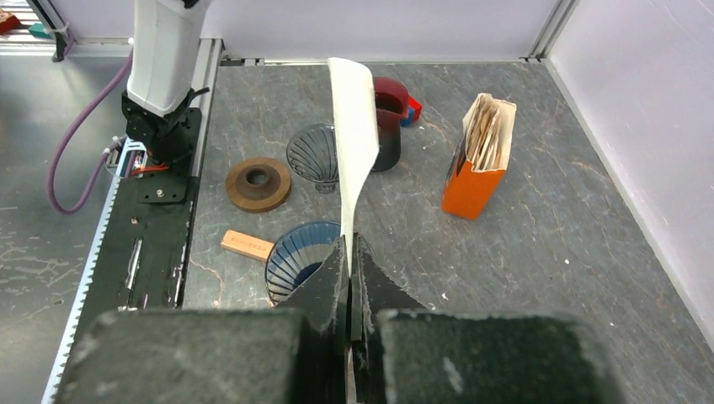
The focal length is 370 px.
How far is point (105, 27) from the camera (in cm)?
72.5
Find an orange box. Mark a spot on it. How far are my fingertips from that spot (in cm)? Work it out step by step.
Where the fingertips would meet: at (351, 244), depth ≈ 15.0 cm
Orange box: at (482, 155), depth ≈ 49.9 cm
Ahead = object depth - fingertip depth = 49.9 - 15.0 = 34.9 cm
Right of the fingertips ≈ 17.5 cm
Down from the fingertips ≈ -8.3 cm
Distance = √(ahead² + right² + down²) = √(34.9² + 17.5² + (-8.3)²) = 39.9 cm
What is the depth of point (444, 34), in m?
0.808
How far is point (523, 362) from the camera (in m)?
0.031
